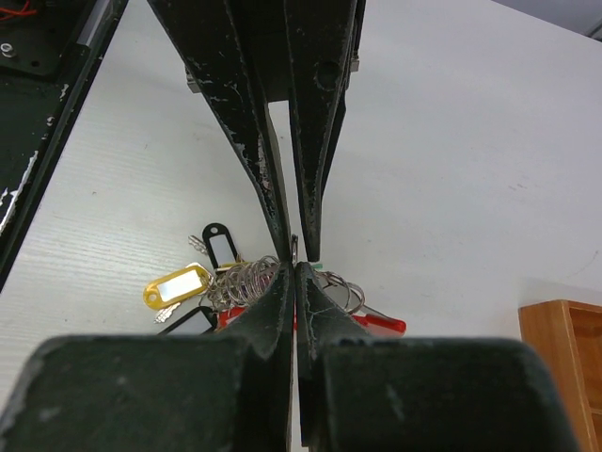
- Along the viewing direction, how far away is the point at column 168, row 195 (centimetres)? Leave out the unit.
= 30.2
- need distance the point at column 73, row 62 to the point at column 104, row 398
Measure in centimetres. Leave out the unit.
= 38.0
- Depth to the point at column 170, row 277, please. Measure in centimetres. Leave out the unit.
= 27.6
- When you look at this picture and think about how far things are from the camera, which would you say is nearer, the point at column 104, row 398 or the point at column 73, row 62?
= point at column 104, row 398
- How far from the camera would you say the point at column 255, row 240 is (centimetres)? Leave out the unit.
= 30.7
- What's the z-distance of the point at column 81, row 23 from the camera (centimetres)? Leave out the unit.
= 33.4
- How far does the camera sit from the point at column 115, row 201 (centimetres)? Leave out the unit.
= 28.8
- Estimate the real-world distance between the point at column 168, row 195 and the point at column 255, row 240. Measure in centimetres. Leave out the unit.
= 8.0
